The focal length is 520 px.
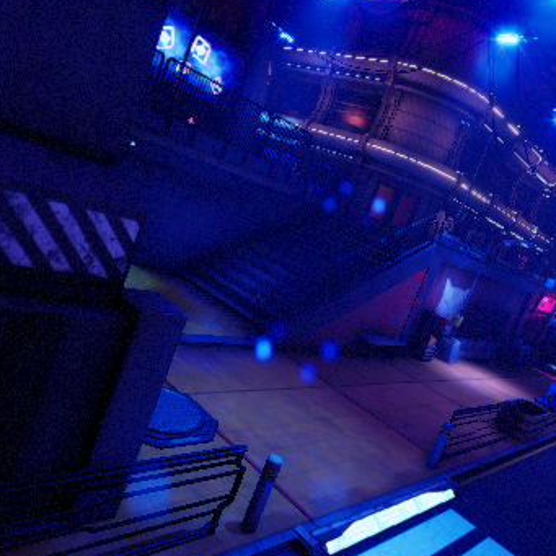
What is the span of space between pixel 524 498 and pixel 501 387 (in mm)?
10485

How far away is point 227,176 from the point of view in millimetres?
20108

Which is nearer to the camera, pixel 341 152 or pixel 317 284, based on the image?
pixel 317 284

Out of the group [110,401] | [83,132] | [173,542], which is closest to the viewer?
[83,132]

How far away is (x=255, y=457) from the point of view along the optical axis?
918 centimetres

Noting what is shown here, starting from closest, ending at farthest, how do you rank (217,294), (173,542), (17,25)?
(17,25) < (173,542) < (217,294)

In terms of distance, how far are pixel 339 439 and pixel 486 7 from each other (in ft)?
84.1

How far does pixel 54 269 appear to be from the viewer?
571 centimetres

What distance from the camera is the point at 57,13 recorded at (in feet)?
16.6

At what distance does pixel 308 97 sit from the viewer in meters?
34.2

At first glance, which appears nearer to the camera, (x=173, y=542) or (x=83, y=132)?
(x=83, y=132)

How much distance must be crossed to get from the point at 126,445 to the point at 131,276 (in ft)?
37.9

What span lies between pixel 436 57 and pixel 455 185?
711 centimetres

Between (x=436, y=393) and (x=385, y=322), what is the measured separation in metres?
3.39

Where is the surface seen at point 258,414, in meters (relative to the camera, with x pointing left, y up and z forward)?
(0.35, -2.80, 10.86)

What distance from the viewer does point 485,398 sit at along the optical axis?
18702 mm

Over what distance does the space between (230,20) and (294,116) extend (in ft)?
31.1

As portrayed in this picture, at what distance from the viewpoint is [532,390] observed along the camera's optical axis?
76.3 feet

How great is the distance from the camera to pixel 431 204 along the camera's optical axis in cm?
2959

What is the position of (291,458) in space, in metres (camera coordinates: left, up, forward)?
(-0.28, -3.27, 9.54)

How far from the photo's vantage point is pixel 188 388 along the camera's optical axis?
1094 centimetres

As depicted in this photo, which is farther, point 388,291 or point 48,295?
point 388,291

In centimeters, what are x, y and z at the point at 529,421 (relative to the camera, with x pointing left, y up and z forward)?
(-759, -432, 1509)
